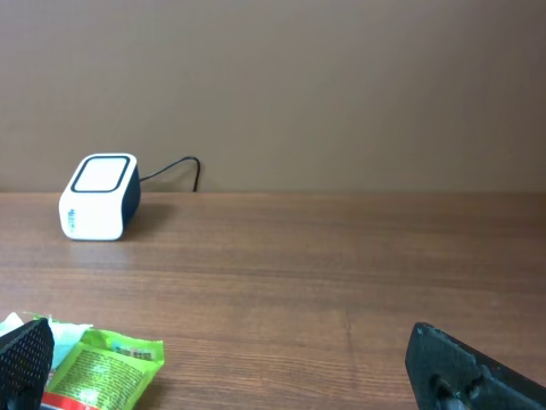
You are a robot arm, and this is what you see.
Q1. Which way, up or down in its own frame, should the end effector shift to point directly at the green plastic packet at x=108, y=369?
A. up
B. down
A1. B.

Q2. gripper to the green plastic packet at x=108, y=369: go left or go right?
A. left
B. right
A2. A.

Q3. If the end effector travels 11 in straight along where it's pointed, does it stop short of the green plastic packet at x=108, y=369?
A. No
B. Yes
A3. A.

